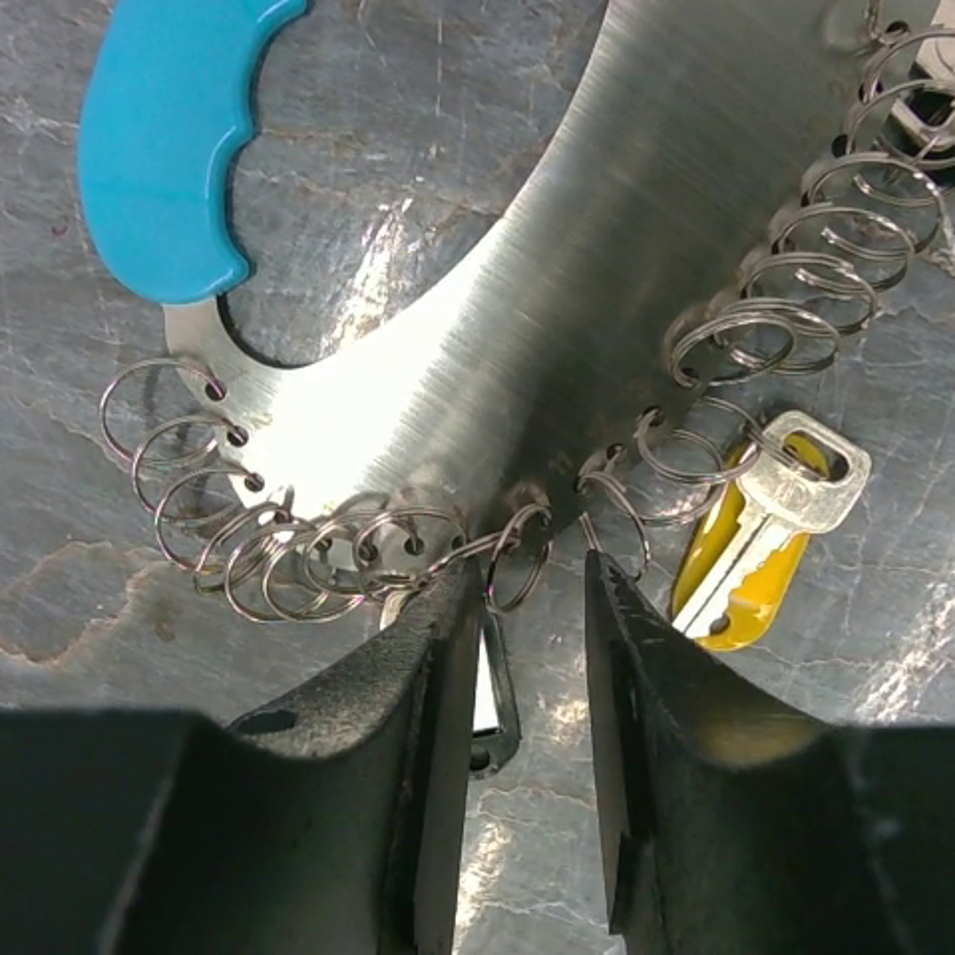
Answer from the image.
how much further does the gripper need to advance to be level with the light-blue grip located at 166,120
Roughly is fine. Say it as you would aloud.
Five centimetres.

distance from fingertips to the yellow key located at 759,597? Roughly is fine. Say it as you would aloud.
Five centimetres.

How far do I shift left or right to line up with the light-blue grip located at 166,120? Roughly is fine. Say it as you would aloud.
Left by six centimetres.

